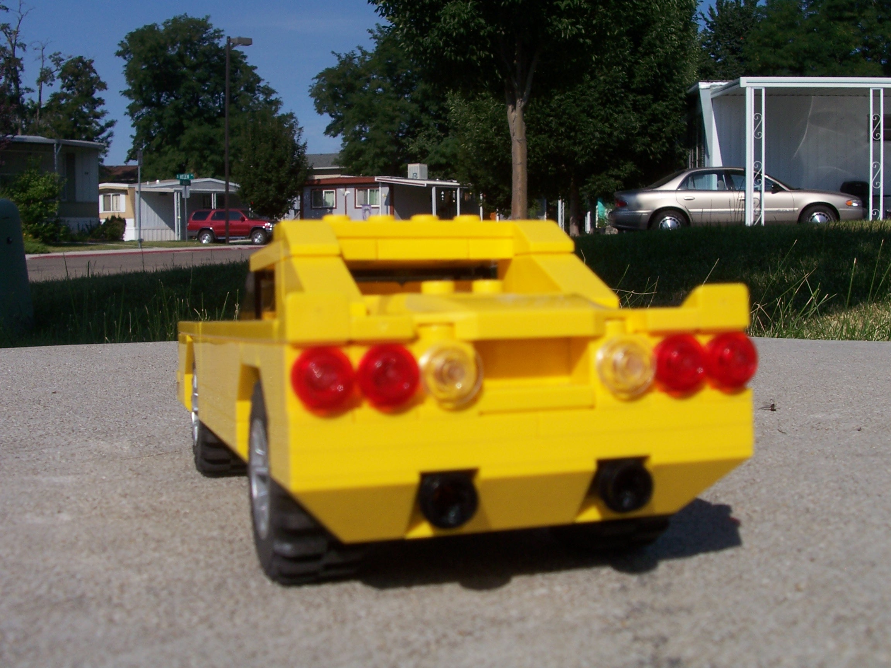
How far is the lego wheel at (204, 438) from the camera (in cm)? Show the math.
Edge pixels: (192, 374), (246, 472)
True size ≈ 2.6 cm
Size in the image = √((246 - 192)² + (472 - 374)²) = 112 px
Focal length ≈ 1080 px
Distance from the camera = focal length · true size / size in the image = 1080 · 2.6 / 112 = 25.1 cm
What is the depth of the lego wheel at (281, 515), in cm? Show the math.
Edge pixels: (253, 390), (362, 559)
True size ≈ 2.9 cm
Size in the image = √((362 - 253)² + (559 - 390)²) = 201 px
Distance from the camera = focal length · true size / size in the image = 1080 · 2.9 / 201 = 15.6 cm
